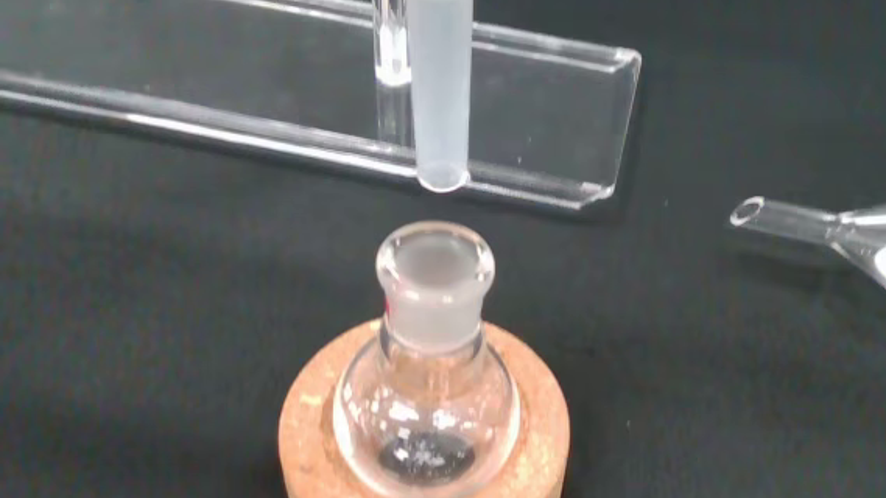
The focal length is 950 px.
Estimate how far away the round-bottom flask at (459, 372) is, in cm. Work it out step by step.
Physical size ~ 4.1 cm
Edges: (366, 344), (515, 390)
Size in the image = sqrt((515 - 366)**2 + (390 - 344)**2) = 156 px
Distance from the camera = focal length * physical size / size in the image = 950 * 4.1 / 156 = 25.0 cm
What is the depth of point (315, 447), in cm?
24.7
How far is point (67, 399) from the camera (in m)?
0.287
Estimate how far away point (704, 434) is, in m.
0.294
